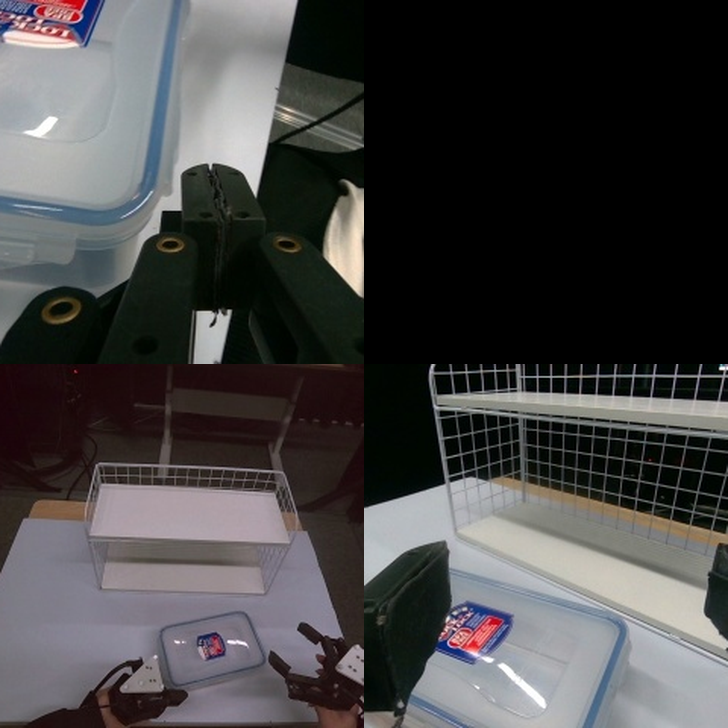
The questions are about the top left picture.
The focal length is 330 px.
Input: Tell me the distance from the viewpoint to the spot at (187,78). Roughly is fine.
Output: 24 centimetres.
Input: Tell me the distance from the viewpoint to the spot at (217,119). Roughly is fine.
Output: 22 centimetres.
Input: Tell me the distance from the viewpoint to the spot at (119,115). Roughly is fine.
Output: 12 centimetres.
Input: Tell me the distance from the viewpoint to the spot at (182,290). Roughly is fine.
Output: 6 centimetres.
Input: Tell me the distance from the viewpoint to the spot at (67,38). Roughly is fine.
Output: 13 centimetres.
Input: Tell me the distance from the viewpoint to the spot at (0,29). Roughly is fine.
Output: 13 centimetres.
